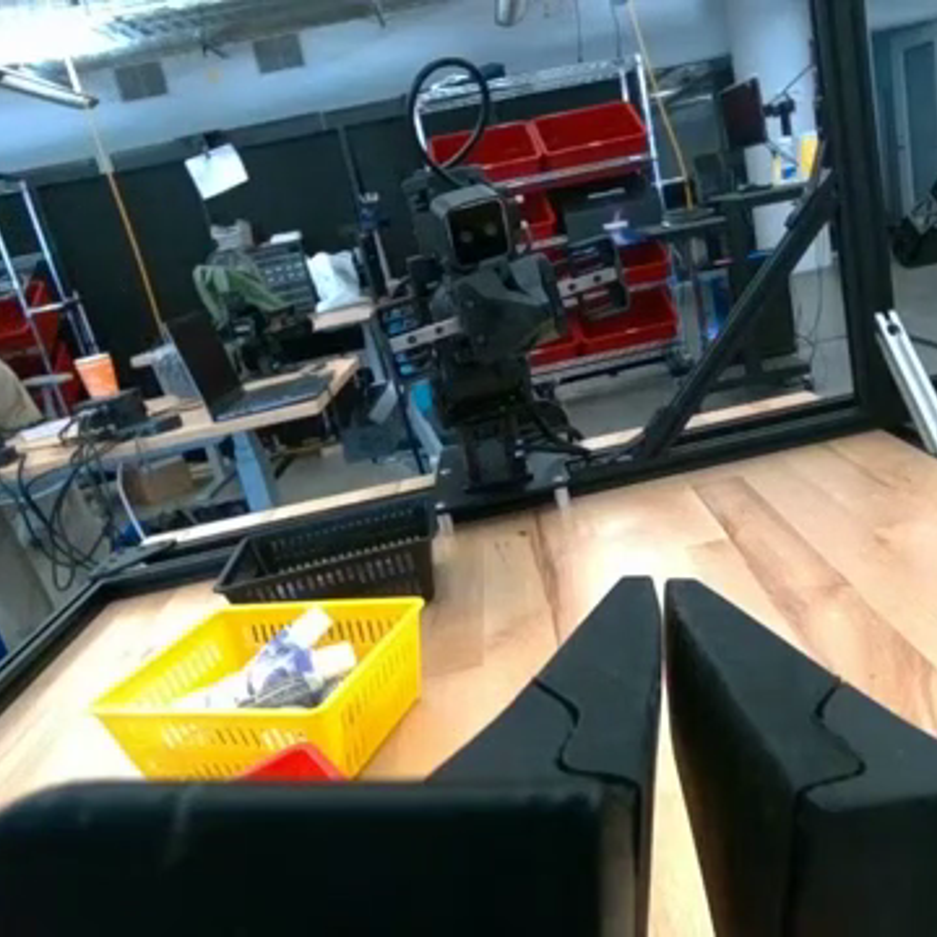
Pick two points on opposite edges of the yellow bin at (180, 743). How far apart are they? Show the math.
Real span ≈ 16.5 cm
Edge pixels: (113, 688), (420, 688)
Span in the image = 420 - 113 = 307 px
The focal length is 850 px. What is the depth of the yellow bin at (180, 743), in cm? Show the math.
Distance from the camera = focal length * real span / span in the image = 850 * 16.5 / 307 = 45.7 cm
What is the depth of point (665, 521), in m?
0.672
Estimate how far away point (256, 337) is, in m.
2.447
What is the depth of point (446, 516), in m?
0.749
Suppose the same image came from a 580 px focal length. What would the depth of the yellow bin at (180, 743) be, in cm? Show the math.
Distance from the camera = focal length * real span / span in the image = 580 * 16.5 / 307 = 31.2 cm
